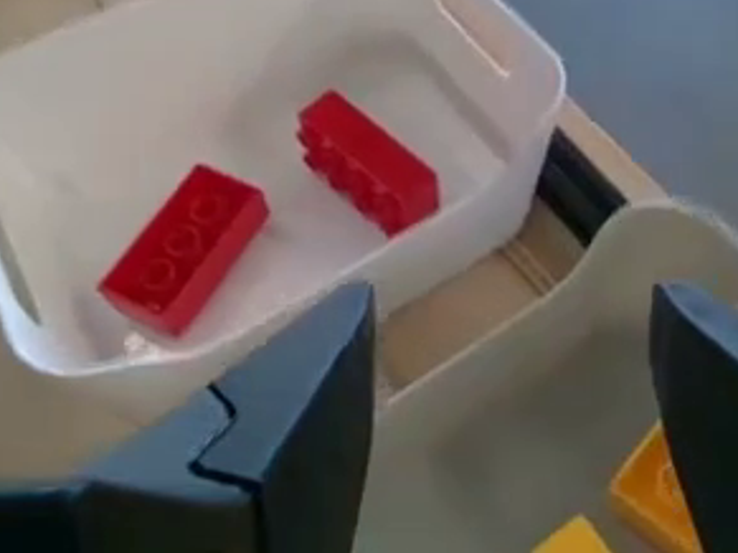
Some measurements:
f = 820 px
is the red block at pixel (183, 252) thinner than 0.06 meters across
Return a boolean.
true

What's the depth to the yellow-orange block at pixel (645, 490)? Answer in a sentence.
The depth of the yellow-orange block at pixel (645, 490) is 0.26 meters.

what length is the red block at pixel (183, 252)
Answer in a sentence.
The length of the red block at pixel (183, 252) is about 0.07 meters.

